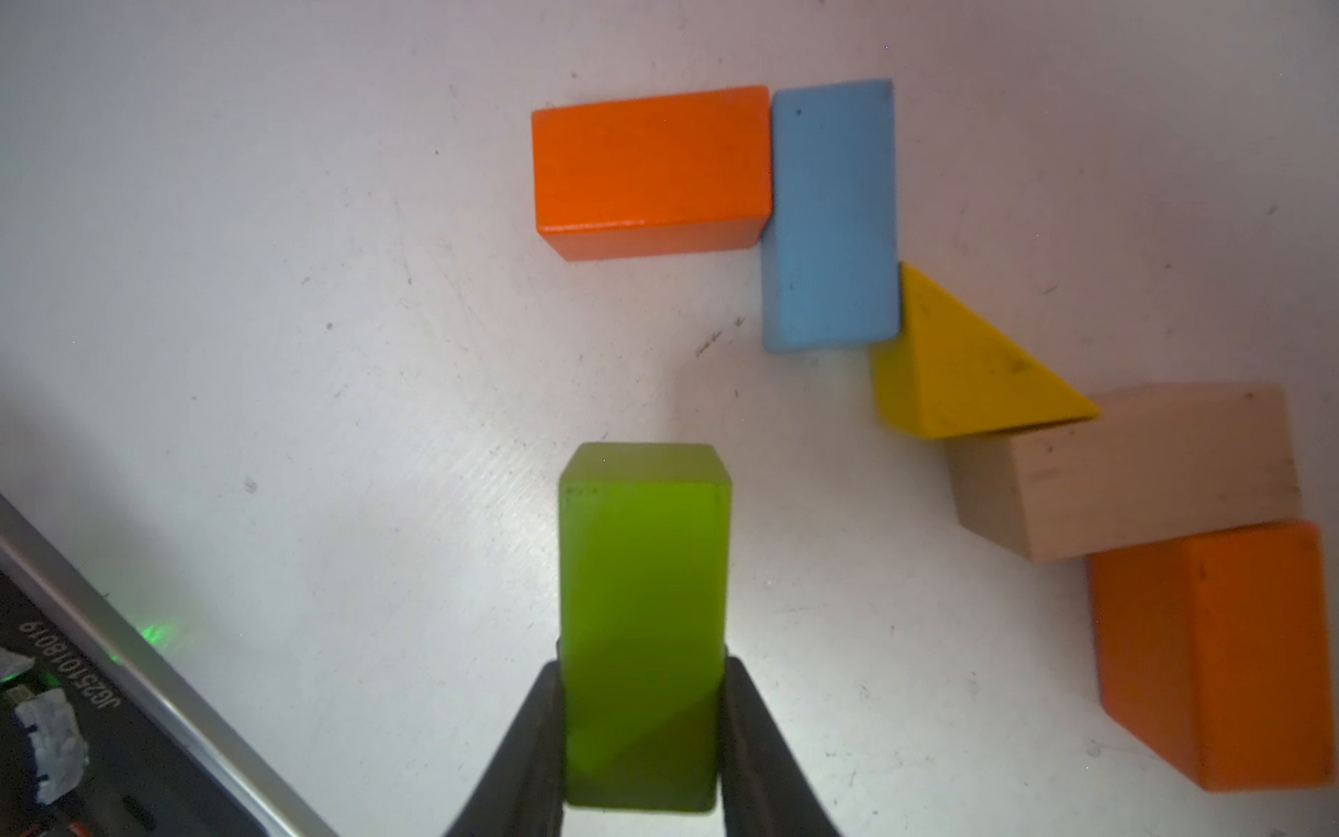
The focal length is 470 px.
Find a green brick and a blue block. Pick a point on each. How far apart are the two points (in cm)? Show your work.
Green brick: pixel (644, 498), depth ≈ 7.6 cm
Blue block: pixel (830, 239), depth ≈ 11.6 cm
Offset across the image ≈ 7.0 cm
Depth offset = 11.6 - 7.6 = 4.0 cm
Distance = √(offset across the image² + depth offset²) = √(7.0² + 4.0²) = 8.1 cm
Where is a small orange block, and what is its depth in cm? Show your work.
Location: (653, 172)
Opposite edges: (535, 182), (770, 166)
Size in pixels = √((770 - 535)² + (182 - 166)²) = 236 px
Physical size ≈ 5.9 cm
Distance from the camera = focal length × physical size / size in pixels = 470 × 5.9 / 236 = 11.8 cm
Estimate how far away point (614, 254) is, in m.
0.142
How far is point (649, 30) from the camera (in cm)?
14.3
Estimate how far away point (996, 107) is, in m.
0.136
